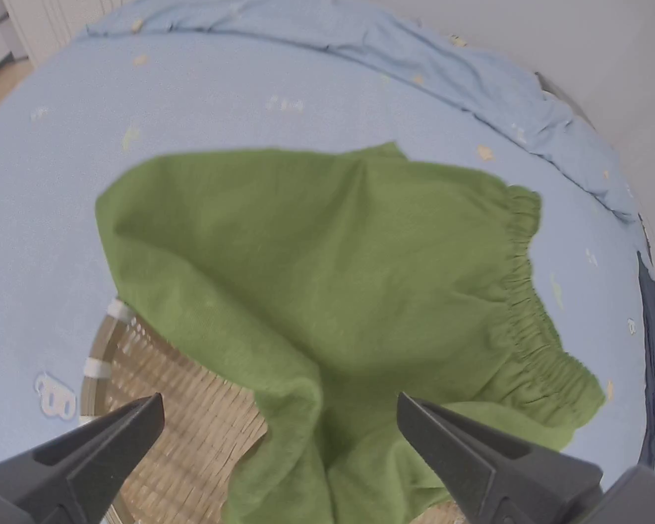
1. Could you check if the point at [220, 87] is closer to the camera than 50 centimetres? Yes or no?
Yes.
2. Along the viewing direction, how far away is the point at [458, 106]?
Roughly 43.9 centimetres.
3. Is the point at [498, 172] less than 30 centimetres out from the lens? Yes or no?
No.
4. Estimate the real-world distance between the point at [220, 87] and the point at [193, 70].
Roughly 8.0 centimetres.
5. How far does the camera sit from the point at [268, 88]?
Roughly 32.4 centimetres.
6. Distance from the point at [458, 106] to the point at [314, 61]?
Roughly 28.2 centimetres.
7. depth of the point at [314, 61]
Roughly 38.4 centimetres.
8. What is the distance between the camera and the point at [81, 175]?
Roughly 20.4 centimetres.
